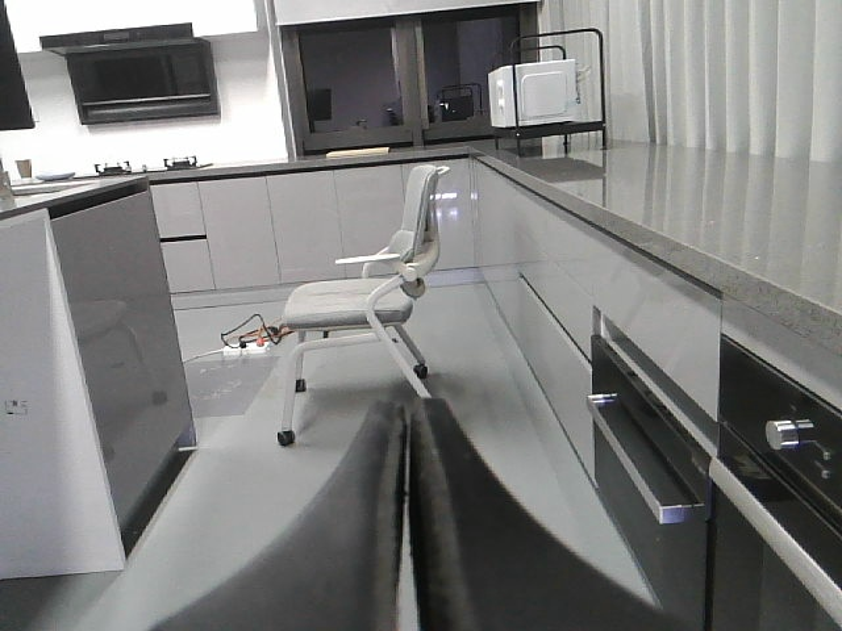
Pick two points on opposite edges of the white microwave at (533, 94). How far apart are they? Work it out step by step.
Physical size ≈ 23.7 cm
Edge pixels: (530, 64), (536, 124)
Size in the image = √((536 - 530)² + (124 - 64)²) = 60 px
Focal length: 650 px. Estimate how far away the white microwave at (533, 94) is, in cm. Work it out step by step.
Distance = focal length × physical size / size in the image = 650 × 23.7 / 60 = 256.8 cm
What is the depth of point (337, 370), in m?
2.797
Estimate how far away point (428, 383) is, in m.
2.585
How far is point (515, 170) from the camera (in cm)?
220.0
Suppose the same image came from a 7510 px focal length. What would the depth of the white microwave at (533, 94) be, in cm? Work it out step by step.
Distance = focal length × physical size / size in the image = 7510 × 23.7 / 60 = 2966.4 cm
